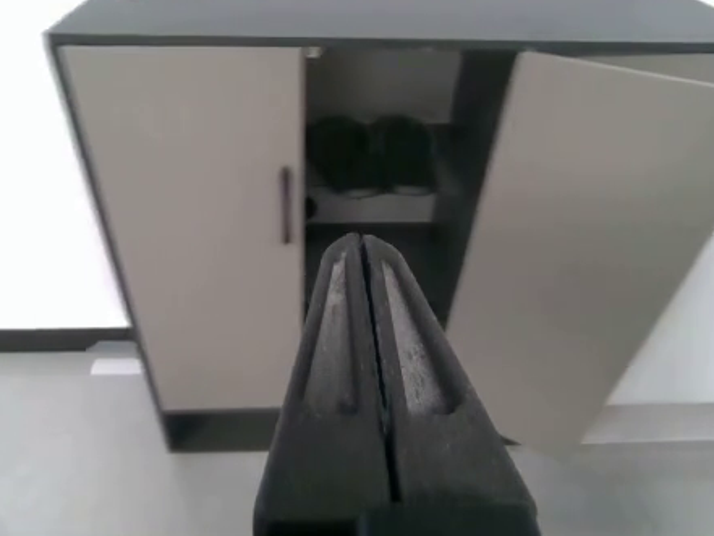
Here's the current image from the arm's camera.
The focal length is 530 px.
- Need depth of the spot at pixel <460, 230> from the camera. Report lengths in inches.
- ~23.0 inches.
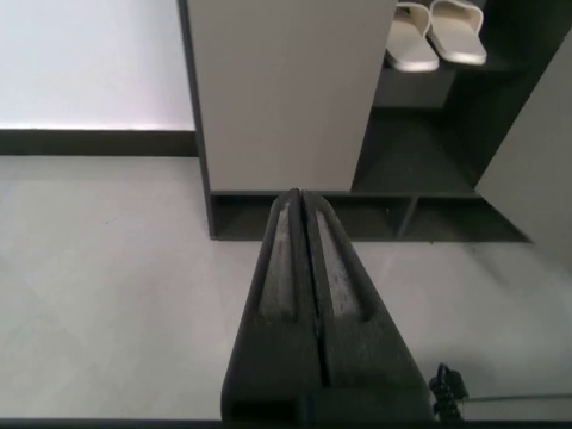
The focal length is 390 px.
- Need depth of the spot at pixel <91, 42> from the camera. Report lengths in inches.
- ~21.3 inches.
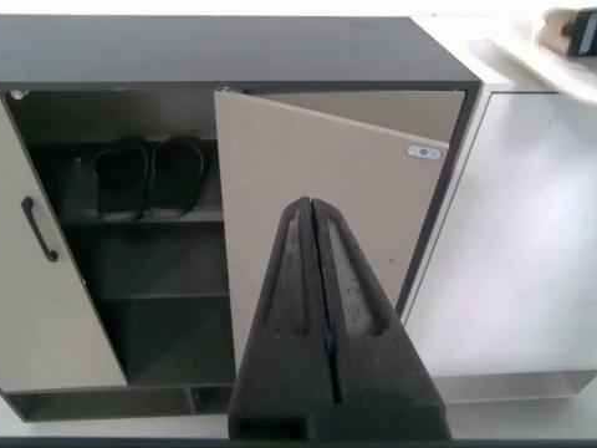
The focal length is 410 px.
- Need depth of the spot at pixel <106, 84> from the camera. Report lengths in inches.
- ~11.8 inches.
